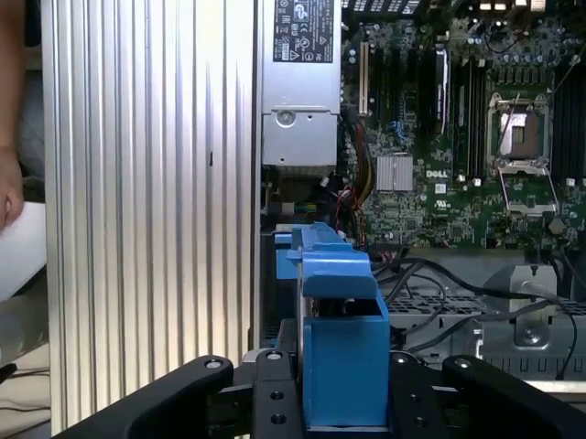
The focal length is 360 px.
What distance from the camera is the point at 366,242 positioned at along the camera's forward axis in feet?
1.481

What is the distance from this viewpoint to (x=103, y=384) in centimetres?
46.6

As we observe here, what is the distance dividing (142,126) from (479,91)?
421mm

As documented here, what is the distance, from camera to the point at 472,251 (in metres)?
0.467

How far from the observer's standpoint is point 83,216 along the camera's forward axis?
46.3 cm

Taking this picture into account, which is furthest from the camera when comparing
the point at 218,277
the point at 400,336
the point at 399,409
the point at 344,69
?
the point at 218,277

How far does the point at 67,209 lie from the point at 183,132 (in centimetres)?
18.1

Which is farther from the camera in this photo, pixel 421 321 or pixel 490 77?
pixel 490 77

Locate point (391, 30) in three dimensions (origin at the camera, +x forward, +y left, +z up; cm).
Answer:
(44.3, -12.2, 23.9)

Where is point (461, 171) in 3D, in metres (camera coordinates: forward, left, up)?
(0.432, -0.202, 0.063)

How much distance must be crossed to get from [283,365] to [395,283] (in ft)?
1.255

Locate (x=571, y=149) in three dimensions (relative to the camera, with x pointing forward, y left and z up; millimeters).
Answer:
(443, -345, 93)

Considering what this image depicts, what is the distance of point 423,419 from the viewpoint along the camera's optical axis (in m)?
0.082

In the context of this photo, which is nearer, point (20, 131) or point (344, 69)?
point (344, 69)

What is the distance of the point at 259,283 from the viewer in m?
0.303

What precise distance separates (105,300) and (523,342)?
19.42 inches

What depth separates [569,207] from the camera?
449mm

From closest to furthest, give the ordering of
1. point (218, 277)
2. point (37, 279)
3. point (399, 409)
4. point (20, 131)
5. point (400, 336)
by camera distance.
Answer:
point (399, 409)
point (400, 336)
point (218, 277)
point (37, 279)
point (20, 131)

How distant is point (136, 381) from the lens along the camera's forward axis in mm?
469

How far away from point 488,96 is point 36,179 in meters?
0.675

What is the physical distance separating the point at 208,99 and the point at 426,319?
0.369 m

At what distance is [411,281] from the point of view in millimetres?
470

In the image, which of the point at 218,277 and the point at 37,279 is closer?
the point at 218,277
